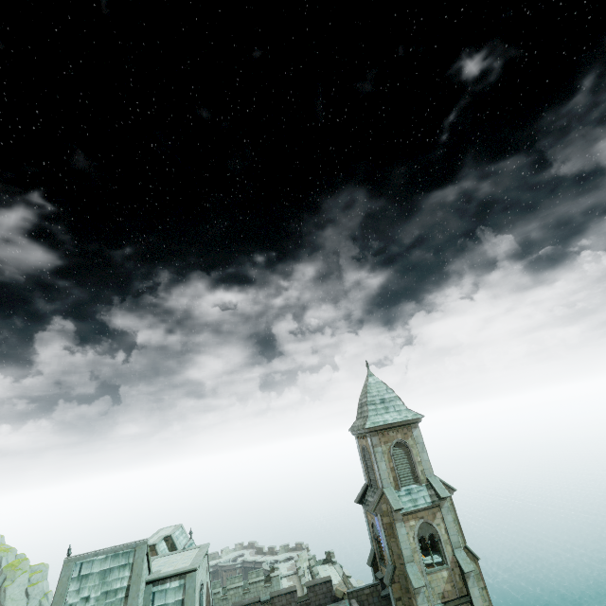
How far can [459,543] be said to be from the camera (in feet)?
78.4

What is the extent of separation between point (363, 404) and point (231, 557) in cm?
6857

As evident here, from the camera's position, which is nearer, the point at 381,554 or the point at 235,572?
the point at 381,554

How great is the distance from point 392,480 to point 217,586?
3491 cm

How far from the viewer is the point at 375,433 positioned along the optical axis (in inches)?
1082

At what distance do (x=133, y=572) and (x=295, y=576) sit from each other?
47.3 meters

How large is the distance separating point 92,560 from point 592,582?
4758 inches

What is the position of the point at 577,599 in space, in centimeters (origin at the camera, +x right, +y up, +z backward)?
(6921, -7495, -7650)

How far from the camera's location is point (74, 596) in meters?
20.5

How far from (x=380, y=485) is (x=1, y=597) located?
84048 mm

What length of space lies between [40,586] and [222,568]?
36336 millimetres

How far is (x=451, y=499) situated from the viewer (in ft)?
84.9

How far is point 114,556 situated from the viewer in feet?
72.6

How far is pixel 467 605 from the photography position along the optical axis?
22.3m

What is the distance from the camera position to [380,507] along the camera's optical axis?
25.1 m

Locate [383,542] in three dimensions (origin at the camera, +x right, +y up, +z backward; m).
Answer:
(6.60, -19.49, -24.70)

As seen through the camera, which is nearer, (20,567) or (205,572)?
(205,572)

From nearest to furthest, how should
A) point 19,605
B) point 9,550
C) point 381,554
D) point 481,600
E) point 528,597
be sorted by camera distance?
point 481,600 → point 381,554 → point 19,605 → point 9,550 → point 528,597

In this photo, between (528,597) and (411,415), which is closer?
(411,415)

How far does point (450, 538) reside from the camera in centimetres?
2398

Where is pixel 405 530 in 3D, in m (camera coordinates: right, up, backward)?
(8.07, -17.90, -23.81)

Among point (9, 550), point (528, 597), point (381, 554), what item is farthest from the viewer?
point (528, 597)

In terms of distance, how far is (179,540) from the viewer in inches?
1693
